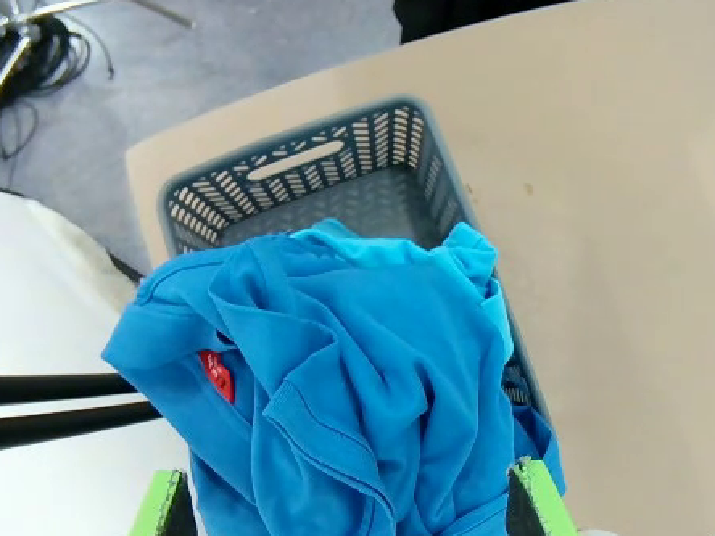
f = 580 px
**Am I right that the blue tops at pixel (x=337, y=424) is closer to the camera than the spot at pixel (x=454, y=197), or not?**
yes

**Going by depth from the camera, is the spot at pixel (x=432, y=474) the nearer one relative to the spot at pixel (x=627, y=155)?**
yes

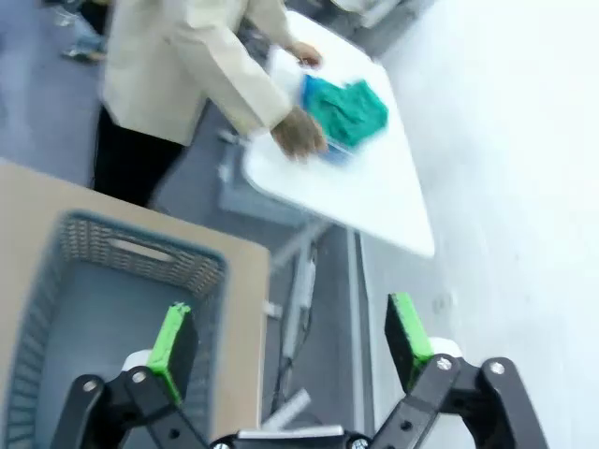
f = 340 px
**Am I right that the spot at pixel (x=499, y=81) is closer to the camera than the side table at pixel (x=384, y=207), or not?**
no

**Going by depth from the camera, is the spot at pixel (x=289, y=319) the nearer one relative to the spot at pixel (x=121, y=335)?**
no

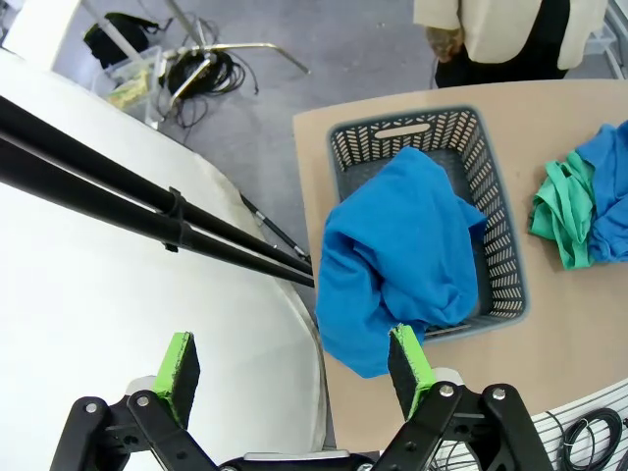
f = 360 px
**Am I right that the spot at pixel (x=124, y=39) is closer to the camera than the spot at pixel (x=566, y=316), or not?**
no

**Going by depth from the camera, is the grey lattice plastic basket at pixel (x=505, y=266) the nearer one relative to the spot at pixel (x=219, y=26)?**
yes

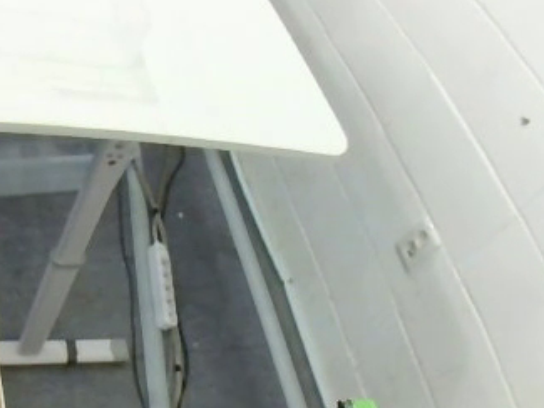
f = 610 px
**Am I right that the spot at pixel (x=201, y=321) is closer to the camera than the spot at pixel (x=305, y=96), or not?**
no

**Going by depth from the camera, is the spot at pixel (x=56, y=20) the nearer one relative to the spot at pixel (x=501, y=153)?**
yes

